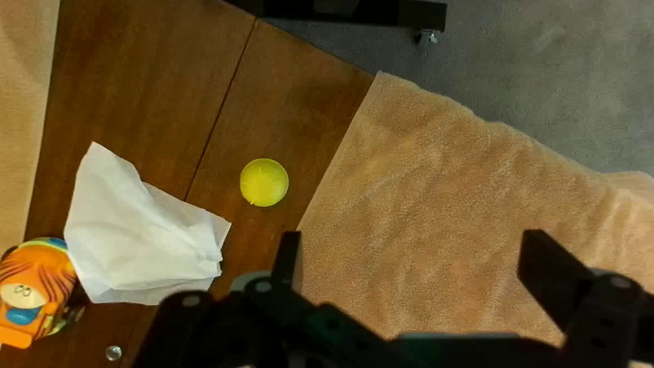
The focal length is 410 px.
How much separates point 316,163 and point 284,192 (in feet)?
0.17

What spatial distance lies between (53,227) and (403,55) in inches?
40.67

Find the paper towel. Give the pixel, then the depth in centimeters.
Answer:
(139, 233), 50.3 centimeters

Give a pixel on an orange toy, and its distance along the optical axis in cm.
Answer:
(31, 289), 45.9 cm

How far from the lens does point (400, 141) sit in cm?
50.1

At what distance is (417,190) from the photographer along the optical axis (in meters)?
0.51

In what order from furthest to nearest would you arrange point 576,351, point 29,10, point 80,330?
point 80,330 → point 29,10 → point 576,351

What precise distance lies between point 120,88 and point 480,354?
0.50 meters

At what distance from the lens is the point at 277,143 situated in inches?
19.65

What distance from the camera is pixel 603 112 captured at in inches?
51.18

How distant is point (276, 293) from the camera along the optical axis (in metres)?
0.11

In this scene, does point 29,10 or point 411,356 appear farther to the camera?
point 29,10

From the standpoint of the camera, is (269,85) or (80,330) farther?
(80,330)

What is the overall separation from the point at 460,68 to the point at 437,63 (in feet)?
0.24

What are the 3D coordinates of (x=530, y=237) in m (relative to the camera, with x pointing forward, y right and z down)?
(0.151, 0.076, 0.020)

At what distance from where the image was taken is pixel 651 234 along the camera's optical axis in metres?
0.54

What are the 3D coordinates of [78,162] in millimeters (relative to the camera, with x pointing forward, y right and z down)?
(493, -296, -25)

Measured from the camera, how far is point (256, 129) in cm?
49.5

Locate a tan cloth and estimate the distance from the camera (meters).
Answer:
[434,200], 0.518 meters

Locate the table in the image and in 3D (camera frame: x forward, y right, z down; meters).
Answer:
[135, 83], at (0.478, -0.222, -0.116)

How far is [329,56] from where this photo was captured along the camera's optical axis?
1.575 feet

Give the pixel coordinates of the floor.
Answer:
(560,73)
